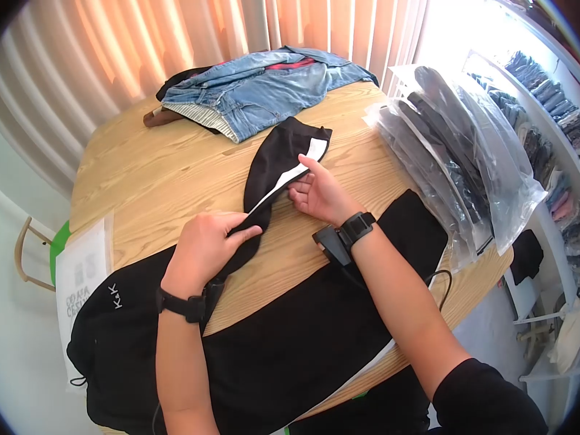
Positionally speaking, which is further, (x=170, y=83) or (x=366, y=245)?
(x=170, y=83)

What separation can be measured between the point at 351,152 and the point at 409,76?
22.9 cm

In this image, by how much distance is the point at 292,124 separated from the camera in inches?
21.16

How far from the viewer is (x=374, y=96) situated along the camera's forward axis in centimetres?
63.1

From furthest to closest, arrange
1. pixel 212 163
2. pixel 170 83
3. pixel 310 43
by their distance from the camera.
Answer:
pixel 310 43 → pixel 170 83 → pixel 212 163

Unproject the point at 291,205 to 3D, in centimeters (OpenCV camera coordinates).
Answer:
(0.3, -2.3, 43.9)

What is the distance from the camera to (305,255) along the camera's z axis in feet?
1.264

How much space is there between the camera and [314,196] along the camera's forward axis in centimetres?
41.7

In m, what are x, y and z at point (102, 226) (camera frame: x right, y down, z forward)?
(-0.484, 0.018, 0.424)

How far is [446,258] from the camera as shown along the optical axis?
1.184 feet

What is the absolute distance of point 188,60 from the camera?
2.342 feet

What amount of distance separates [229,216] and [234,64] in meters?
0.620

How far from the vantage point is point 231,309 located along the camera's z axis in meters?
0.347

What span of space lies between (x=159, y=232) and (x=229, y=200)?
169mm

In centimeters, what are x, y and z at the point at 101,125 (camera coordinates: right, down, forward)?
(-84.1, -42.9, 66.7)

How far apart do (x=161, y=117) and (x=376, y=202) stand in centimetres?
67.3

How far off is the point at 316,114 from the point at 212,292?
0.516 m

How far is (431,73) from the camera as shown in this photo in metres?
0.290

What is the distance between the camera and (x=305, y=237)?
40.4 centimetres

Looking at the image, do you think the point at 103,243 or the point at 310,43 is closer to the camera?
the point at 103,243

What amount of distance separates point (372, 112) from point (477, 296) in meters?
0.501

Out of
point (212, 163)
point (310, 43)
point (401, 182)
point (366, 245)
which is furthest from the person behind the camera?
point (310, 43)
